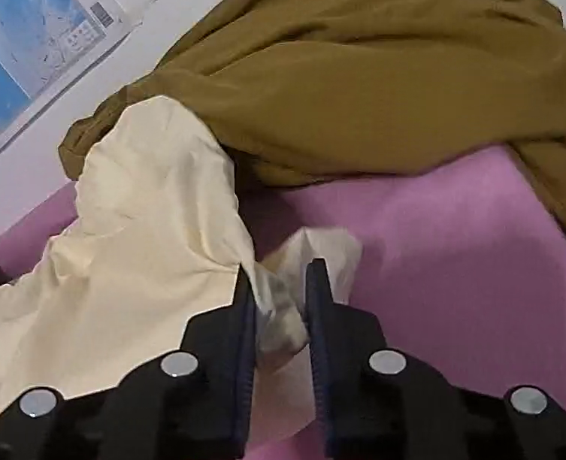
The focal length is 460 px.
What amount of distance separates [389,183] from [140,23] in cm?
30.8

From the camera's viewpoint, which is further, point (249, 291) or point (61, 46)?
point (61, 46)

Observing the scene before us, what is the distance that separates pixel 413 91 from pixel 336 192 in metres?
0.071

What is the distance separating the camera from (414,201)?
216mm

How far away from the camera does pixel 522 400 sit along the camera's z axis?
6.8 cm

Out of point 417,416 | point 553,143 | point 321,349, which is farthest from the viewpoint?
point 553,143

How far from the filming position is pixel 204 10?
38.3 centimetres

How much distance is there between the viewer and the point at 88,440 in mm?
68

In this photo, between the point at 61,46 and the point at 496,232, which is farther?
the point at 61,46

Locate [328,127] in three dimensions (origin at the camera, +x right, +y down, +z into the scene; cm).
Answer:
(2.3, -5.1, 22.5)

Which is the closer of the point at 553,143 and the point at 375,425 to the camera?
the point at 375,425

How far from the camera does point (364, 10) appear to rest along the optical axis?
0.261 m

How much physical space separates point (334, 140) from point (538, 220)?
0.351 ft

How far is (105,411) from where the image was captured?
0.069 metres

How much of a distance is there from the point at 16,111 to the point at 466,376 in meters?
0.528

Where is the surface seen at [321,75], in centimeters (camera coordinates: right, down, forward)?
(2.0, -8.0, 22.9)

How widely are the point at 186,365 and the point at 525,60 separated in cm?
25.0

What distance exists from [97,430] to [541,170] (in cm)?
23.3

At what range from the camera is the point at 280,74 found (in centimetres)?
23.6

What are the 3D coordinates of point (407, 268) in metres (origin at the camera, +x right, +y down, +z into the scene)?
(0.053, 0.017, 0.190)

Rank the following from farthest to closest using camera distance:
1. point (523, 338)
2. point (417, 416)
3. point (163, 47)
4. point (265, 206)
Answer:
1. point (163, 47)
2. point (265, 206)
3. point (523, 338)
4. point (417, 416)

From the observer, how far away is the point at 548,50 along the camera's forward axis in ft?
0.752

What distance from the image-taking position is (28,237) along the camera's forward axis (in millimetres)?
571
